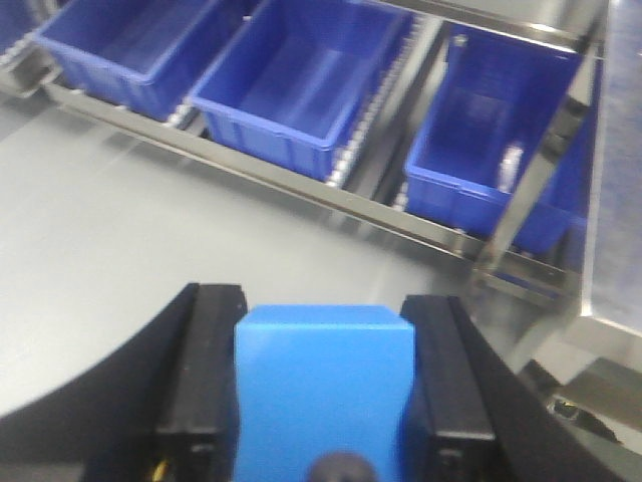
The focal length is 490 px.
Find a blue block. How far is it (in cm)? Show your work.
Location: (326, 372)
Endpoints: (238, 393), (408, 395)
Span in pixels = sqrt((408 - 238)^2 + (395 - 393)^2) = 170 px
True span ≈ 3.3 cm
Distance from the camera = focal length * true span / span in pixels = 490 * 3.3 / 170 = 9.5 cm
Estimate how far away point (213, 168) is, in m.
1.459
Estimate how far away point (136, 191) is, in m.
1.375
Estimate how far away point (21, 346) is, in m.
1.171
